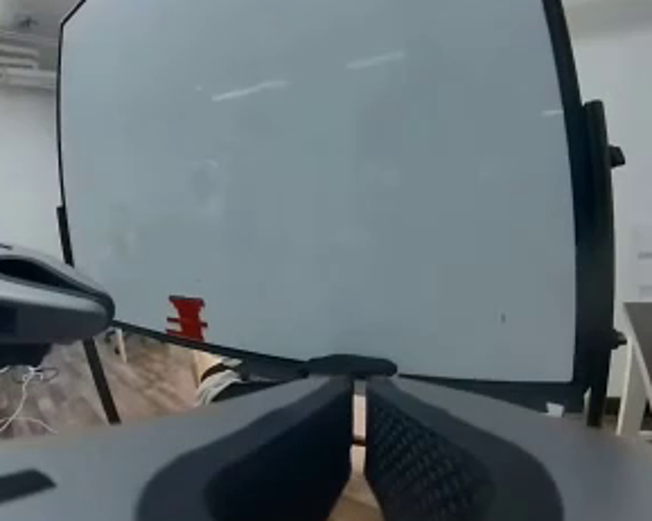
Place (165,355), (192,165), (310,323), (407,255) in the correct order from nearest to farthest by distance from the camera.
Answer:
(407,255), (310,323), (192,165), (165,355)

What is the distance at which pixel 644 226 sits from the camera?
3.234ft

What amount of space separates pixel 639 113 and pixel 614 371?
1075mm

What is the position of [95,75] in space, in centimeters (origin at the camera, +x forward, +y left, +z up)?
(70.7, 59.1, 44.1)

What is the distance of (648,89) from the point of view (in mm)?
857

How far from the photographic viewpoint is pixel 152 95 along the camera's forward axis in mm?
598

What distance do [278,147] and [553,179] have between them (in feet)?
1.180

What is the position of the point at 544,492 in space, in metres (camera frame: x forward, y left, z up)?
(0.050, -0.038, -0.044)

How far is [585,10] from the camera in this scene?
90.9 centimetres

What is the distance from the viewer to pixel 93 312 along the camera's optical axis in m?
0.200

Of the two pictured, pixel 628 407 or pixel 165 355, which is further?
pixel 165 355

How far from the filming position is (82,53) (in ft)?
2.417

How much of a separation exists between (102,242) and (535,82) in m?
0.941

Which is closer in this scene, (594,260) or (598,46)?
(594,260)

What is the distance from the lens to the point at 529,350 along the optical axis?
36.0 centimetres

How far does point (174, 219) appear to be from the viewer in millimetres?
620

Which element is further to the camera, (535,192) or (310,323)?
(310,323)

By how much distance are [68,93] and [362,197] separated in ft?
3.136

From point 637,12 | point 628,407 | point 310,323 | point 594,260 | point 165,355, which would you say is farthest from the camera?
point 165,355

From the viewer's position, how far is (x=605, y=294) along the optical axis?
0.965 feet

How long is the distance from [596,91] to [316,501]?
1.564 metres

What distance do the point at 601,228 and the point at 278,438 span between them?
1.202ft

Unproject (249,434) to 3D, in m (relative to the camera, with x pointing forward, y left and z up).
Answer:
(0.078, 0.019, -0.041)
